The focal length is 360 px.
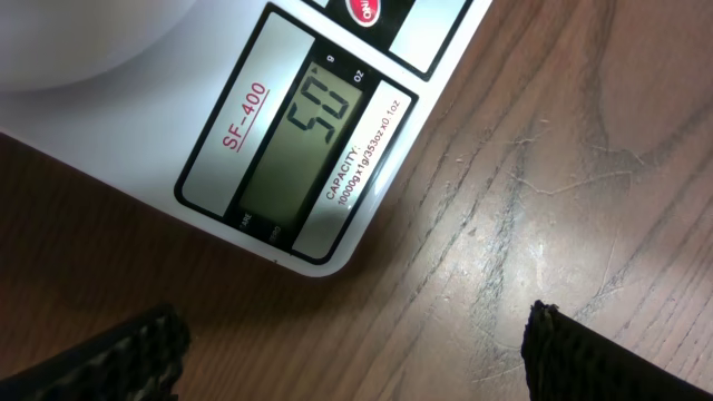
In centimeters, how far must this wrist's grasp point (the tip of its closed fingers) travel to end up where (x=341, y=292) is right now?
5.4

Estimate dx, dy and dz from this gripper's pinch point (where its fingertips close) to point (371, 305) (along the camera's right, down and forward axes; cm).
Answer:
(0.6, 1.0, 5.5)

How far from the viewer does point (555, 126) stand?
0.482ft

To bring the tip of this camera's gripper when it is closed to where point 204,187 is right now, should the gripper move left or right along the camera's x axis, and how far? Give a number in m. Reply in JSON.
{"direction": "left", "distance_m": 0.050}

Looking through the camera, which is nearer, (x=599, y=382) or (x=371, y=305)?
(x=599, y=382)

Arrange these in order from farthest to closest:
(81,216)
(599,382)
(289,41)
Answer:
(81,216), (289,41), (599,382)

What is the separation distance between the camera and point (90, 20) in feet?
0.325

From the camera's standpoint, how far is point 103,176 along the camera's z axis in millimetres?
113

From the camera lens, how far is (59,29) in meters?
0.097

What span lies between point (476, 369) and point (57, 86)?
183 mm

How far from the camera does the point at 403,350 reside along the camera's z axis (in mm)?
154

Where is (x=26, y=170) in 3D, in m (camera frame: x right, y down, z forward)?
(-0.123, -0.011, 0.133)

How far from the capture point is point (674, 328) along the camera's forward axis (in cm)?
16.3

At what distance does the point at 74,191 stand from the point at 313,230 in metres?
0.093

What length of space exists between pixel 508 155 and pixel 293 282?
10.1cm

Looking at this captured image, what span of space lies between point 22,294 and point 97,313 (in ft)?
0.091

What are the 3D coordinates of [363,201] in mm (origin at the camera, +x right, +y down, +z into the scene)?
(2, 0, 129)

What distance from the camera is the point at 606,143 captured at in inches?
5.89

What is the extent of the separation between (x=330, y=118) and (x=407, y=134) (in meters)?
0.028

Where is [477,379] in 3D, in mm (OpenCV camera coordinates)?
(52, 79, 159)

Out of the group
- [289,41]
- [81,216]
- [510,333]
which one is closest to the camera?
[289,41]

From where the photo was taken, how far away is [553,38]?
0.467 feet

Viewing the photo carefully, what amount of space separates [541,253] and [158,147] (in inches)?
5.99

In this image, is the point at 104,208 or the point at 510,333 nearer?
the point at 104,208

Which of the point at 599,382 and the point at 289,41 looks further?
the point at 289,41

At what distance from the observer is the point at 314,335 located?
0.150 meters

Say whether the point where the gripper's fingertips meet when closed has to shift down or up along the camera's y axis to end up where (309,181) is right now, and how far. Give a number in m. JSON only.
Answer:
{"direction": "up", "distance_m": 0.041}
